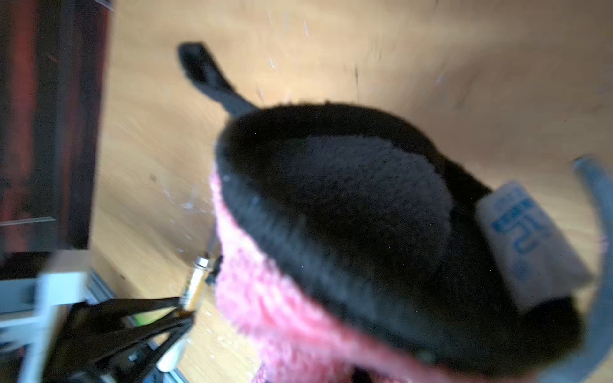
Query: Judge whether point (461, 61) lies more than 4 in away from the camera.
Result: yes
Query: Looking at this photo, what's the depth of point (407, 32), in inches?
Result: about 7.2 in
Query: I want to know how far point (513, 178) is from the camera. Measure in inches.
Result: about 6.1 in
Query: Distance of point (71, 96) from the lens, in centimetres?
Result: about 46.4 cm
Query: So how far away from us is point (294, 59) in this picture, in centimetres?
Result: about 23.5 cm
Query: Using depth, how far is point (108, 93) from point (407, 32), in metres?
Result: about 0.562 m
